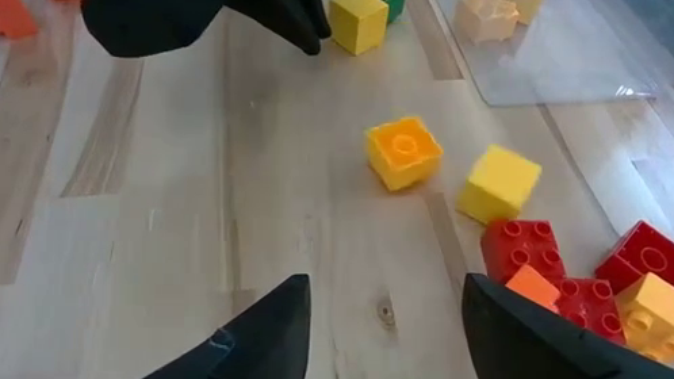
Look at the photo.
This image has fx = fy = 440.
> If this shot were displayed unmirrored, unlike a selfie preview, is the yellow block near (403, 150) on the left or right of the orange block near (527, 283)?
Left
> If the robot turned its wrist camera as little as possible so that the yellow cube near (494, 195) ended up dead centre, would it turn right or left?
Right
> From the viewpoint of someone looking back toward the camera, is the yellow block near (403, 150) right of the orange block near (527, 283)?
Yes
